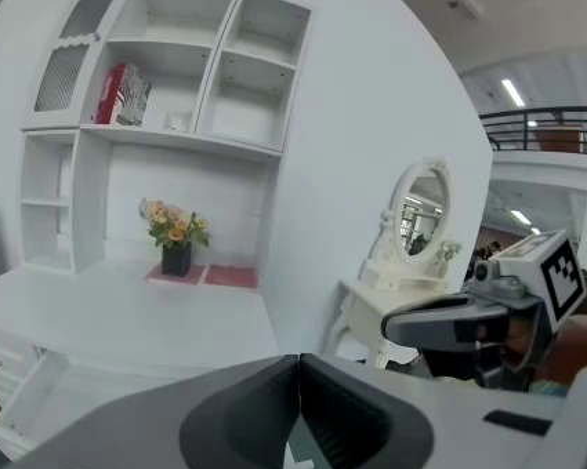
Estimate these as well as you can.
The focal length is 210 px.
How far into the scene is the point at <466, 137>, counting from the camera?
Its depth is about 1301 mm.
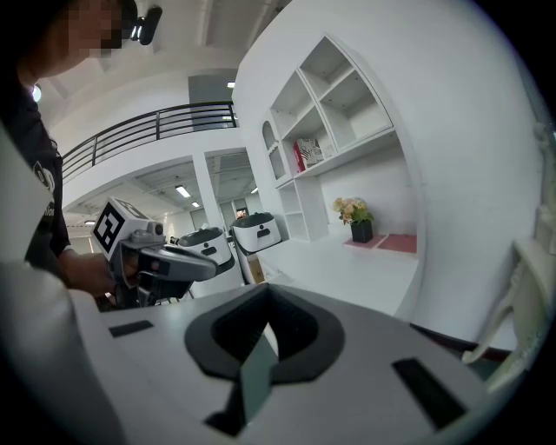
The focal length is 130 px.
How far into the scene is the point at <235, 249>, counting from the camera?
Its depth is about 1757 mm.
